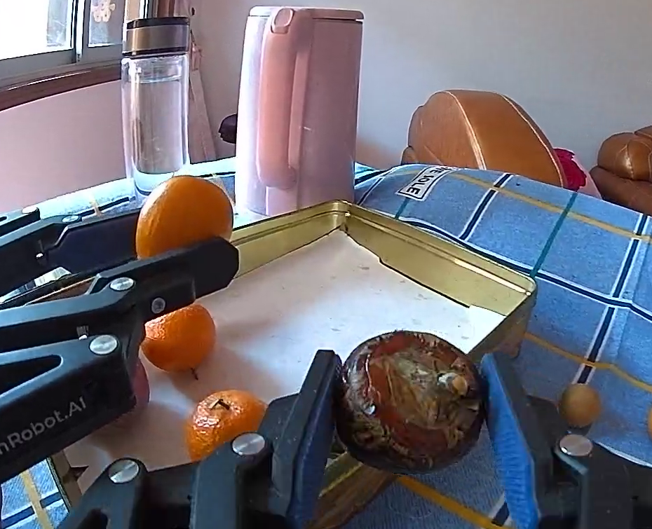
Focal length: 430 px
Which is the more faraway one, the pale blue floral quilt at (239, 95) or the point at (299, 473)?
I don't see a pale blue floral quilt.
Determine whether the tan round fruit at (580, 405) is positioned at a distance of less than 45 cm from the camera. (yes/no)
yes
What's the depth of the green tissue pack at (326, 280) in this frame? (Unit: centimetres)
I'd need a view that shows the green tissue pack, and this one doesn't.
